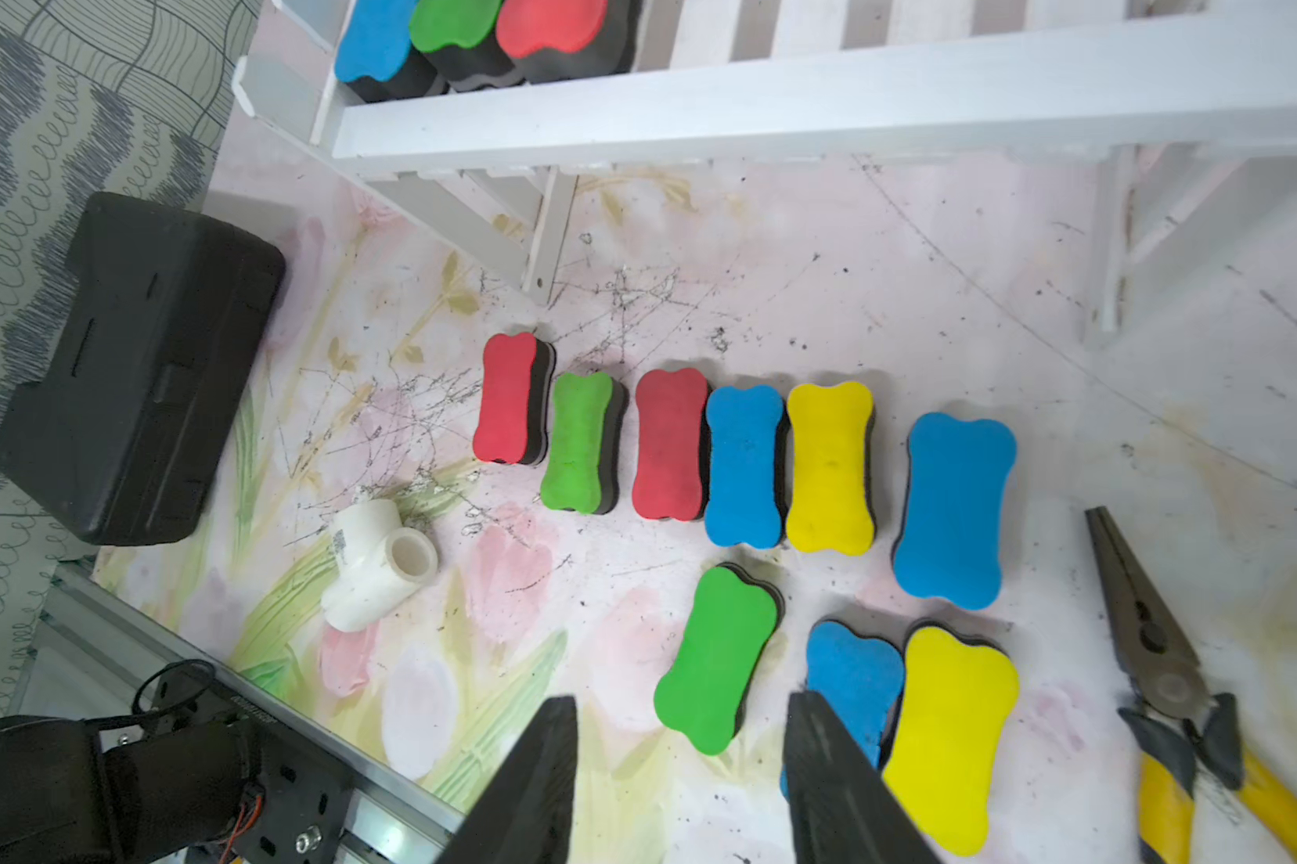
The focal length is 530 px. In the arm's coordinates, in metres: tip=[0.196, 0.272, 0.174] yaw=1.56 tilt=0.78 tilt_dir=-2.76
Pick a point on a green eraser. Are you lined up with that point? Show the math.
Green eraser: at (738, 606)
Where the gripper would land, going straight down: (804, 626)
Error right in the image ~ -0.026 m
Error up in the image ~ 0.009 m
Image right, in the arm's axes = (cos(yaw), sin(yaw)) = (cos(1.56), sin(1.56)) = (0.011, 1.000)
Image up, in the arm's axes = (-sin(yaw), cos(yaw)) = (-1.000, 0.011)
Move = error right * image right + error up * image up = -0.026 * (0.011, 1.000) + 0.009 * (-1.000, 0.011) = (-0.009, -0.026) m
Target = tip + move = (0.196, 0.272) + (-0.009, -0.026) = (0.187, 0.246) m
Distance to move = sqrt((-0.009)**2 + (-0.026)**2) = 0.028 m
Lined up (within 0.02 m)? 0.028 >= 0.02, so no
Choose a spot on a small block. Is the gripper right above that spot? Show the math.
Small block: at (962, 675)
Where the gripper would land, going straight down: (804, 626)
Error right in the image ~ 0.061 m
Error up in the image ~ -0.012 m
Image right, in the arm's axes = (cos(yaw), sin(yaw)) = (cos(1.56), sin(1.56)) = (0.011, 1.000)
Image up, in the arm's axes = (-sin(yaw), cos(yaw)) = (-1.000, 0.011)
Move = error right * image right + error up * image up = 0.061 * (0.011, 1.000) + (-0.012) * (-1.000, 0.011) = (0.013, 0.061) m
Target = tip + move = (0.196, 0.272) + (0.013, 0.061) = (0.209, 0.333) m
Distance to move = sqrt(0.013**2 + 0.061**2) = 0.062 m
Lined up (within 0.02 m)? 0.062 >= 0.02, so no
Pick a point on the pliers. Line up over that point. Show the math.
Pliers: at (1187, 731)
Where the gripper would land, going straight down: (804, 626)
Error right in the image ~ 0.130 m
Error up in the image ~ -0.026 m
Image right, in the arm's axes = (cos(yaw), sin(yaw)) = (cos(1.56), sin(1.56)) = (0.011, 1.000)
Image up, in the arm's axes = (-sin(yaw), cos(yaw)) = (-1.000, 0.011)
Move = error right * image right + error up * image up = 0.130 * (0.011, 1.000) + (-0.026) * (-1.000, 0.011) = (0.027, 0.130) m
Target = tip + move = (0.196, 0.272) + (0.027, 0.130) = (0.223, 0.402) m
Distance to move = sqrt(0.027**2 + 0.130**2) = 0.133 m
Lined up already (within 0.02 m)? 0.133 >= 0.02, so no
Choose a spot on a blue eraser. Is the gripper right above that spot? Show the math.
Blue eraser: at (962, 457)
Where the gripper would land, going straight down: (804, 626)
Error right in the image ~ 0.068 m
Error up in the image ~ 0.066 m
Image right, in the arm's axes = (cos(yaw), sin(yaw)) = (cos(1.56), sin(1.56)) = (0.011, 1.000)
Image up, in the arm's axes = (-sin(yaw), cos(yaw)) = (-1.000, 0.011)
Move = error right * image right + error up * image up = 0.068 * (0.011, 1.000) + 0.066 * (-1.000, 0.011) = (-0.065, 0.069) m
Target = tip + move = (0.196, 0.272) + (-0.065, 0.069) = (0.131, 0.341) m
Distance to move = sqrt((-0.065)**2 + 0.069**2) = 0.095 m
Lined up (within 0.02 m)? 0.095 >= 0.02, so no
